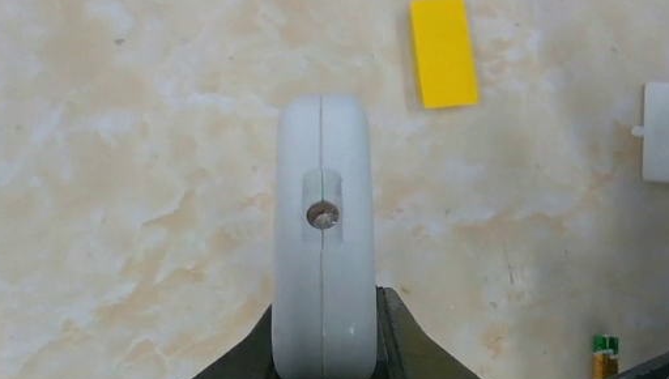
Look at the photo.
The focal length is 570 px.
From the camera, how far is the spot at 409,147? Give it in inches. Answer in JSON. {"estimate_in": 10.6}
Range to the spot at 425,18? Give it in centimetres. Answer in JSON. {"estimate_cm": 26.6}
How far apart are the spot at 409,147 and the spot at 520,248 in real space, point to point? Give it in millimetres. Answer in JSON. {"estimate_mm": 70}
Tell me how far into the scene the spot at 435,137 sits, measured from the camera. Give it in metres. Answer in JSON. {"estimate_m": 0.269}
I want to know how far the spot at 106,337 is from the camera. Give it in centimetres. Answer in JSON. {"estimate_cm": 25.2}
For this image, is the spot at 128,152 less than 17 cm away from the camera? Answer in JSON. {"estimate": false}
